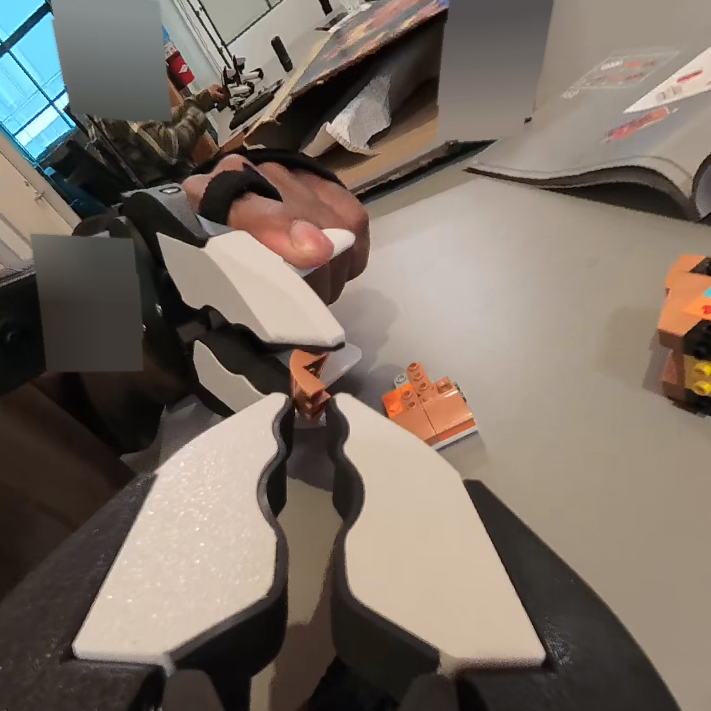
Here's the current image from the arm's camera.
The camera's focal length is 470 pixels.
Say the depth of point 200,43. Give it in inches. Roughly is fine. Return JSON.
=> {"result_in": 213}
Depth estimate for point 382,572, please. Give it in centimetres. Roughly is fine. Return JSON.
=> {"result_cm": 7}
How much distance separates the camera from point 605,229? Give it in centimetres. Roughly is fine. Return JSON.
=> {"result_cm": 26}
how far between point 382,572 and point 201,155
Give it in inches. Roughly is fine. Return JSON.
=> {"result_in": 89}
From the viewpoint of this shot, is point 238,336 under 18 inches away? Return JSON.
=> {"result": true}
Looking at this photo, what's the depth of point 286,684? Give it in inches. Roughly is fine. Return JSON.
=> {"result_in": 6}
